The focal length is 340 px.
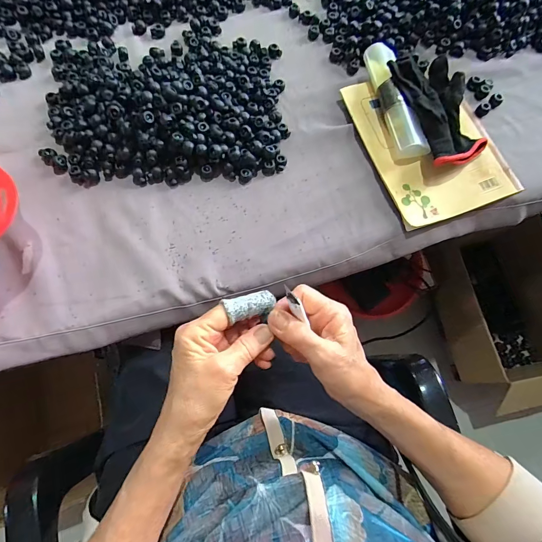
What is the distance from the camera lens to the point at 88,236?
0.370 m

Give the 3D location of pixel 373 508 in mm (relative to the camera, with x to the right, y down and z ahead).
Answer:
(81, 187, 266)

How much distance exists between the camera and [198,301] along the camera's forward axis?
1.180ft

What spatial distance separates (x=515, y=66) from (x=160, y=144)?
1.585 ft

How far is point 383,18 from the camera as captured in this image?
1.542ft

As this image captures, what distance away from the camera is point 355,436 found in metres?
0.358

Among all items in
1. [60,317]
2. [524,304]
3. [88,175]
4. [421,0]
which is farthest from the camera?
[524,304]

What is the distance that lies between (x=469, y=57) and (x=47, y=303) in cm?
60.8

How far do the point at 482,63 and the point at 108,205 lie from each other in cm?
52.5

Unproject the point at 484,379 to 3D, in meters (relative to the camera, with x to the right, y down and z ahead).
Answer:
(0.459, 0.233, 0.726)

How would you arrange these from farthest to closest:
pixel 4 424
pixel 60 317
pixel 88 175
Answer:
pixel 4 424 → pixel 88 175 → pixel 60 317

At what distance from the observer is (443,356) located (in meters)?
0.857

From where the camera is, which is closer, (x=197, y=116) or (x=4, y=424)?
(x=197, y=116)

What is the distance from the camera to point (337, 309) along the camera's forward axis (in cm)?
29.1

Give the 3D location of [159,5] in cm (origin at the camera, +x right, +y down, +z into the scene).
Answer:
(-15.5, -37.0, 46.9)

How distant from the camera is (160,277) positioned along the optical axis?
0.357 metres

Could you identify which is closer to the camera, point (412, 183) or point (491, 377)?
point (412, 183)

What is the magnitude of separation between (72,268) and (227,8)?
0.424 meters

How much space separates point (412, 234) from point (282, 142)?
0.632 feet

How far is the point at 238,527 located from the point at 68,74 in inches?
20.72

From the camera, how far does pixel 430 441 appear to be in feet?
0.946

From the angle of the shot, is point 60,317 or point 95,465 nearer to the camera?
point 60,317

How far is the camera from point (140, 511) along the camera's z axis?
9.53 inches
